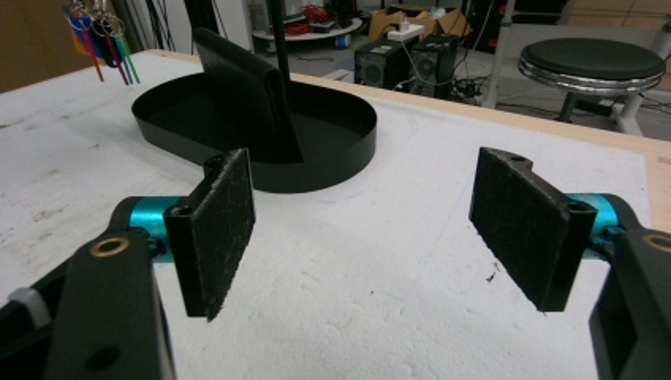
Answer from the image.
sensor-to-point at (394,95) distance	460 mm
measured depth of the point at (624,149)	317 mm
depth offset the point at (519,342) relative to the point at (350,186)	-115 mm
